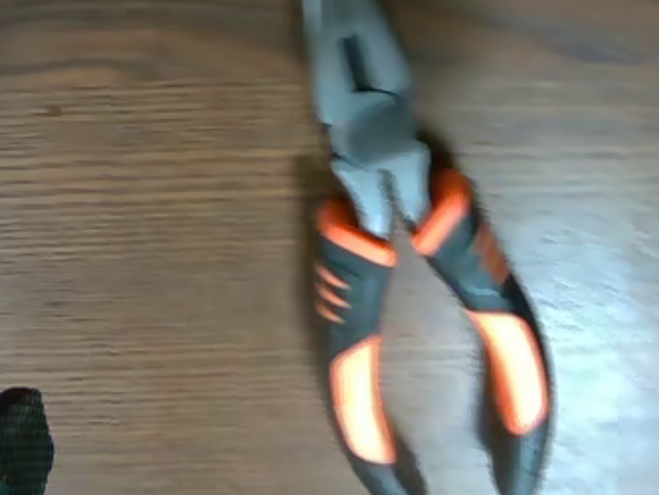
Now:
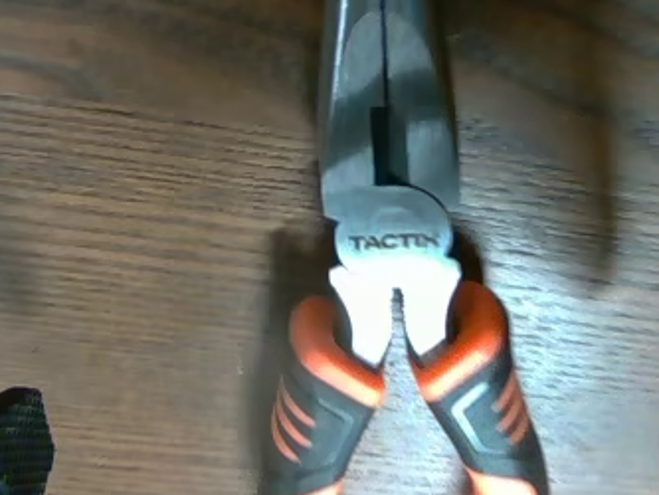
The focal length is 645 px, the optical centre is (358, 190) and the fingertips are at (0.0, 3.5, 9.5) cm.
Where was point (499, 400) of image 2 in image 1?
[478, 246]
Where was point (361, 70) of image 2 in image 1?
[328, 10]
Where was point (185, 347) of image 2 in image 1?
[246, 261]
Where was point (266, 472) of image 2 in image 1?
[319, 342]
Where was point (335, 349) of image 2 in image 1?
[350, 226]
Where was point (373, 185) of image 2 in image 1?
[351, 93]
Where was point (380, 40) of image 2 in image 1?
out of view
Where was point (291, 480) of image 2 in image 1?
[340, 337]
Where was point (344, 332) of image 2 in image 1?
[354, 211]
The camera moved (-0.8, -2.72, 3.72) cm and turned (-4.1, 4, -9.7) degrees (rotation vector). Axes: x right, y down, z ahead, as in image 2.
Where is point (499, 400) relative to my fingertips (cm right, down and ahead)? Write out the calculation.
Match in image 1: (478, 246)
Lens distortion: small
With the camera's turn undone = (478, 246) rotated by (4.1, -4, 9.7) degrees = (425, 215)
Parallax in y = 215 - 400 = -185 px
Pixels from centre = 215 - 190 = 25 px
Depth = (focal length · move down - pixels from centre · move ahead) / parallax = (645 · (-2.72) - 25 · 3.72) / (-185) = (-1754.4 - 93) / (-185) = -1847.4 / (-185) = 10.0 cm
Right of the camera = (x - centre x) · depth / focal length = (499 - 358) · 10.0 / 645 = 2.2 cm
Down from the camera = (y - centre y) · depth / focal length = (400 - 190) · 10.0 / 645 = 3.3 cm
From the fingertips = (right, down, depth) - fingertips = (2.2, 3.3, 10.0) - (0.0, 3.5, 9.5) = (2.2, -0.2, 0.5) cm
Is that point where the fingertips would close? maybe
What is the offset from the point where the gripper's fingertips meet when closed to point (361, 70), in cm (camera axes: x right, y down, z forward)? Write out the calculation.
Match in image 1: (328, 10)
Lens distortion: small
With the camera's turn undone = (328, 10) rotated by (4.1, -4, 9.7) degrees = (317, -48)
Parallax in y = -48 - 70 = -118 px
Pixels from centre = -48 - 190 = -238 px
Depth = (focal length · move down - pixels from centre · move ahead) / parallax = (645 · (-2.72) - (-238) · 3.72) / (-118) = (-1754.4 - (-885.36)) / (-118) = -869.04 / (-118) = 7.4 cm
Right of the camera = (x - centre x) · depth / focal length = (361 - 358) · 7.4 / 645 = 0.0 cm
Down from the camera = (y - centre y) · depth / focal length = (70 - 190) · 7.4 / 645 = -1.4 cm
From the fingertips = (right, down, depth) - fingertips = (0.0, -1.4, 7.4) - (0.0, 3.5, 9.5) = (0.0, -4.9, -2.1) cm
Is that point where the fingertips would close? no
